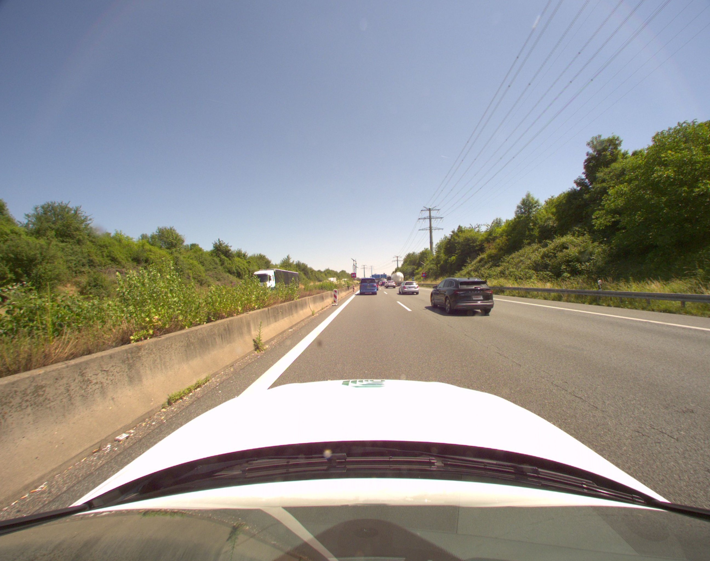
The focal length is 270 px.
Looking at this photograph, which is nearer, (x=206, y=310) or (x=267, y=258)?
(x=206, y=310)

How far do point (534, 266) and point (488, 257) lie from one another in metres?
16.0

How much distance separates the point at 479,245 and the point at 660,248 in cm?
3725

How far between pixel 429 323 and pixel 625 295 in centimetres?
1174

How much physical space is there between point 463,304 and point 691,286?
37.5 ft

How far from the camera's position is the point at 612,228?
2229 centimetres

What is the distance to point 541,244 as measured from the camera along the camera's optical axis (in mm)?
31673

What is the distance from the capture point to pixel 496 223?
180 feet

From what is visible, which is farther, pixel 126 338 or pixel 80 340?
pixel 126 338

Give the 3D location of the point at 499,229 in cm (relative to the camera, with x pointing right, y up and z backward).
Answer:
(2566, 900, -4884)

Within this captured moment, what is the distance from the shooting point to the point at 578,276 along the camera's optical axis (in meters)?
20.1

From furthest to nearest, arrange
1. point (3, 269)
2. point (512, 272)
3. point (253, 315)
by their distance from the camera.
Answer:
1. point (512, 272)
2. point (3, 269)
3. point (253, 315)

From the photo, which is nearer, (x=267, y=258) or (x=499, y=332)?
(x=499, y=332)

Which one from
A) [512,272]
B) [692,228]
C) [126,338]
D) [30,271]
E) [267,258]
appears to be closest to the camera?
[126,338]

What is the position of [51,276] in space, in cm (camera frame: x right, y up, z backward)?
(-2344, 15, -2017)

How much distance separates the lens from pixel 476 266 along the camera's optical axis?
43777mm

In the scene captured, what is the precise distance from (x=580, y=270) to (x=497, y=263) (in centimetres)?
1793

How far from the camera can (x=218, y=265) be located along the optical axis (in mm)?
47954

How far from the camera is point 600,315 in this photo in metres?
10.3

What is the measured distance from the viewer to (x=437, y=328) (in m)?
8.21

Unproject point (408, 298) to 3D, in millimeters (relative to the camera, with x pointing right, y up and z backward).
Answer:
(4058, -1603, -22411)

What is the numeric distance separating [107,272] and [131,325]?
34263mm

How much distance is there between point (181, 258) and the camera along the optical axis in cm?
3954
